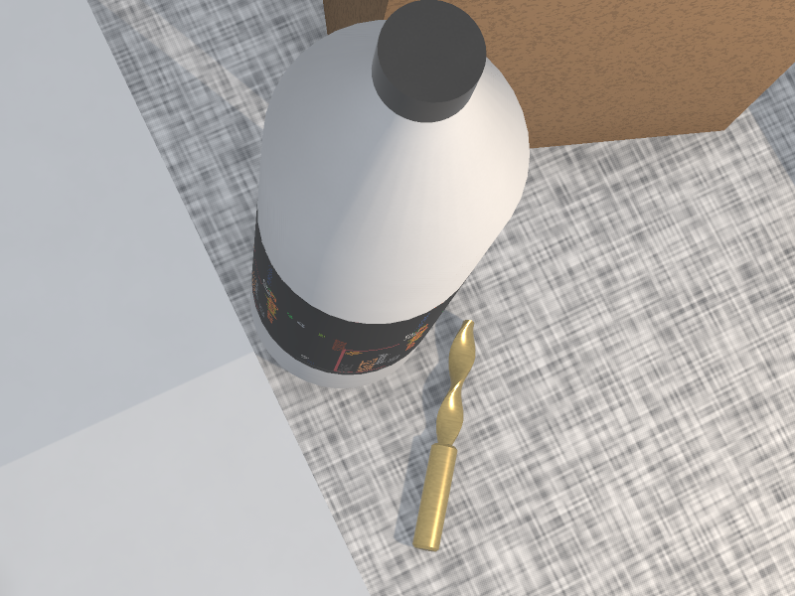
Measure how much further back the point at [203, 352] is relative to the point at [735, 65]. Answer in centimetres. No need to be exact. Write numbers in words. Eighty centimetres.
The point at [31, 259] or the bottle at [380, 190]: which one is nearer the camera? The bottle at [380, 190].
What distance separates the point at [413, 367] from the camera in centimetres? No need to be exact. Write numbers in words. Sixty-seven centimetres.
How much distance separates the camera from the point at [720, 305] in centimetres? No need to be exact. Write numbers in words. Seventy centimetres.
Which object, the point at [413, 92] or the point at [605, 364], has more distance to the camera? The point at [605, 364].
